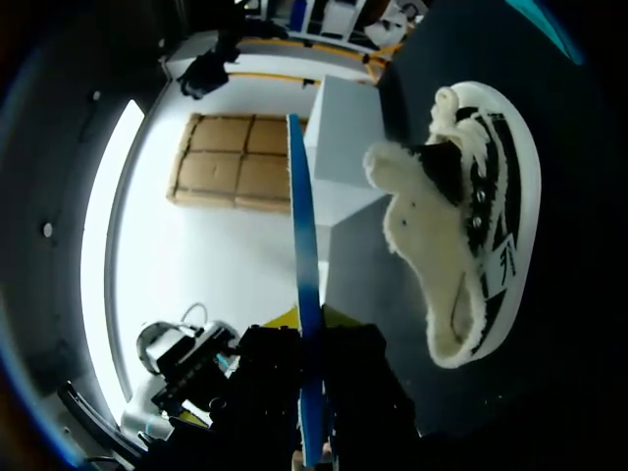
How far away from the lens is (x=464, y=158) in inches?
3.81

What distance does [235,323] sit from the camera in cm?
140.0

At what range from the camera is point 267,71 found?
161.4cm

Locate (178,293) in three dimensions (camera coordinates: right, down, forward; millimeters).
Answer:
(-1067, 479, 1337)

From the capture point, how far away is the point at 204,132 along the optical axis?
1.417 m

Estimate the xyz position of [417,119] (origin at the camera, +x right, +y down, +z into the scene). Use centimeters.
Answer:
(16.8, -18.4, 27.1)

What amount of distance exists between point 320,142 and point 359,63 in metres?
2.069

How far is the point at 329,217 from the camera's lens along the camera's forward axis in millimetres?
605

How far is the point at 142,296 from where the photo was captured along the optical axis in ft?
4.116

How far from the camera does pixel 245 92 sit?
160.1 centimetres

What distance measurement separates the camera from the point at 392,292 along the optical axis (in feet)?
1.014

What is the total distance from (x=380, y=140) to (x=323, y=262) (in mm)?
1046

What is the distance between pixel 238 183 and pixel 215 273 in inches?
27.23

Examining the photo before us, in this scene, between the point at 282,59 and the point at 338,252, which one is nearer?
the point at 338,252

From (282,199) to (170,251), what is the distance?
0.993 metres

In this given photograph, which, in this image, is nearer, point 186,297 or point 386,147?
point 386,147

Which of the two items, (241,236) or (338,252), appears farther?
(241,236)
